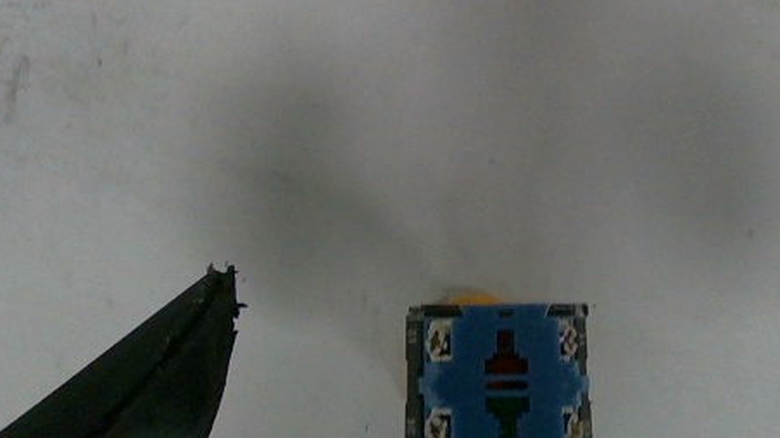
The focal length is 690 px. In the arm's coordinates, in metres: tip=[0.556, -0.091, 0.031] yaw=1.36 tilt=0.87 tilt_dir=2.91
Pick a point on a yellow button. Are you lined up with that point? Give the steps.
Yellow button: at (501, 385)
Where the gripper would land if it went straight down: (486, 298)
Gap right in the picture ≈ 0.003 m
Gap up in the picture ≈ -0.016 m
Picture right, in the arm's axes = (cos(yaw), sin(yaw)) = (cos(1.36), sin(1.36)) = (0.209, 0.978)
Picture up, in the arm's axes = (-sin(yaw), cos(yaw)) = (-0.978, 0.209)
Move = gap right × picture right + gap up × picture up = 0.003 × (0.209, 0.978) + (-0.016) × (-0.978, 0.209) = (0.016, 0.000) m
New position = tip + move = (0.556, -0.091) + (0.016, 0.000) = (0.572, -0.091) m
Length of the move = √(0.016² + 0.000²) = 0.016 m
Lined up (within 0.02 m)? 0.016 < 0.02, so yes
